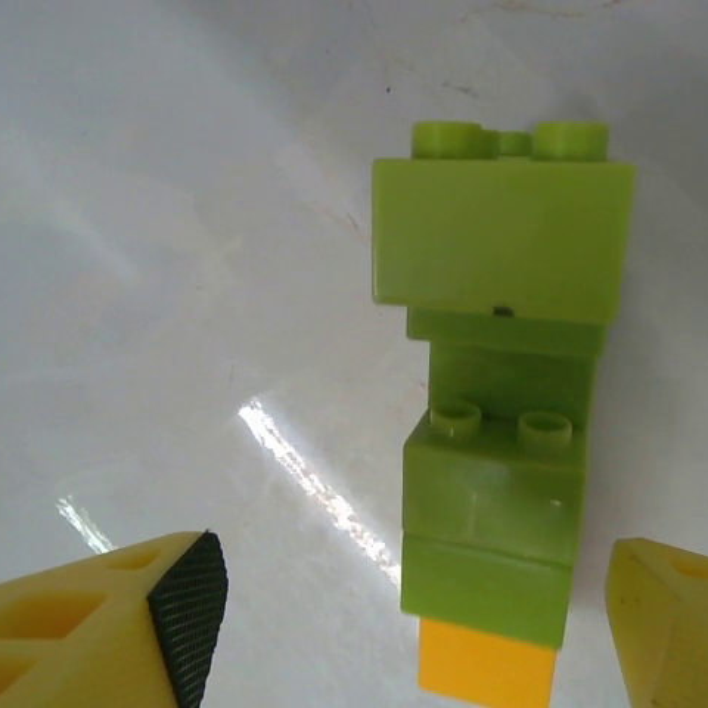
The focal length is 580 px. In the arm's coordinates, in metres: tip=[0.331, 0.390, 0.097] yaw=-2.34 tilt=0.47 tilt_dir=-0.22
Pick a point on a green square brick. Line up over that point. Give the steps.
Green square brick: pixel (486, 590)
Going straight down, the gripper lands at: (429, 536)
Offset right in the picture ≈ 0.010 m
Offset up in the picture ≈ -0.009 m
Picture right, in the arm's axes = (cos(yaw), sin(yaw)) = (cos(-2.34), sin(-2.34)) = (-0.696, -0.718)
Picture up, in the arm's axes = (-sin(yaw), cos(yaw)) = (0.718, -0.696)
Move = offset right × picture right + offset up × picture up = 0.010 × (-0.696, -0.718) + (-0.009) × (0.718, -0.696) = (-0.013, -0.001) m
Target = tip + move = (0.331, 0.390) + (-0.013, -0.001) = (0.318, 0.389) m
Distance to move = √((-0.013)² + (-0.001)²) = 0.013 m
Lined up before moving (within 0.02 m)? 0.013 < 0.02, so yes
